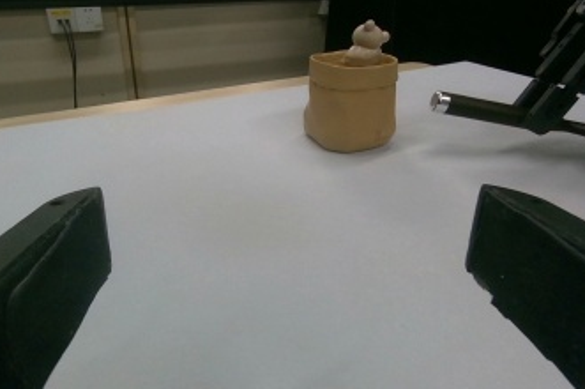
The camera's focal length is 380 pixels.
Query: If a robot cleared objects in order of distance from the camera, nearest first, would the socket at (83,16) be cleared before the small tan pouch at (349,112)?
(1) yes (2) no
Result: (2)
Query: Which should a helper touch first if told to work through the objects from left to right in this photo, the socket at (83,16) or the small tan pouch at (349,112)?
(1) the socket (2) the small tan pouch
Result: (1)
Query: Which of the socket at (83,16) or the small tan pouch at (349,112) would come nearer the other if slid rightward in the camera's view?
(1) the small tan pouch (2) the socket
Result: (2)
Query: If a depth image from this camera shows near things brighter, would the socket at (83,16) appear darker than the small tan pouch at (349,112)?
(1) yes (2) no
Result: (1)
